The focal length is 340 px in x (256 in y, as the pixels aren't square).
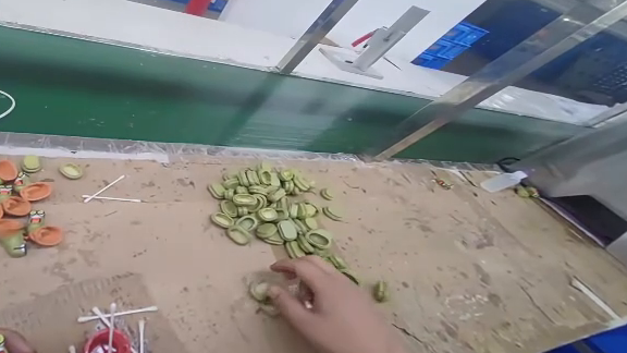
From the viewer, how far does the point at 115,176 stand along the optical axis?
42.0 centimetres

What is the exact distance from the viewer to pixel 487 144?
1.966m

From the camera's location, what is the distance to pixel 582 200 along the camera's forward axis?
1237mm

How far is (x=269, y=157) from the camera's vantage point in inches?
25.94

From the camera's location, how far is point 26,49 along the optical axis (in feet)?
1.501

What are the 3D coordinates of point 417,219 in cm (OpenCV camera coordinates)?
(16.9, 9.6, 77.7)

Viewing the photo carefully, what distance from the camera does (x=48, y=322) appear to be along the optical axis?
28.3 centimetres

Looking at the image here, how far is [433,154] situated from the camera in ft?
5.481

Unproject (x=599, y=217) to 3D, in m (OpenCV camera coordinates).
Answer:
(0.649, 0.108, 1.228)

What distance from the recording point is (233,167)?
0.577 m

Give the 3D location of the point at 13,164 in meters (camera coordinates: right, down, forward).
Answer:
(-0.352, -0.008, 0.325)

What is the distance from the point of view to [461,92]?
2.305 feet
